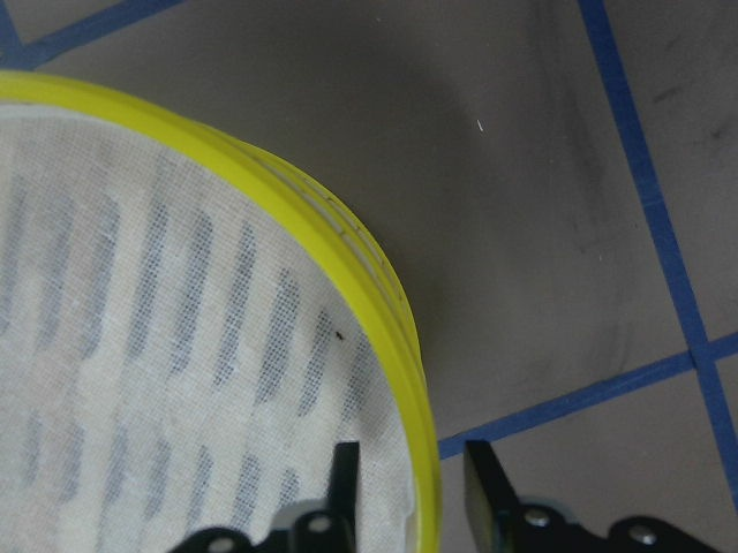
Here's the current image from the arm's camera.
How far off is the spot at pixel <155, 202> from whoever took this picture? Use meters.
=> Roughly 0.155m.
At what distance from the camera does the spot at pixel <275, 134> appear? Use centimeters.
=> Looks like 23.7cm.
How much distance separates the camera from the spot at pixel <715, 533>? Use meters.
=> Approximately 0.264m.
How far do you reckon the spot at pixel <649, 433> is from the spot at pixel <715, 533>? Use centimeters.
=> It comes to 6.5cm.
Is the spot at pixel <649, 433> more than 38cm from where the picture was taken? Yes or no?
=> no
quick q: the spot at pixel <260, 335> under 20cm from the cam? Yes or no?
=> yes
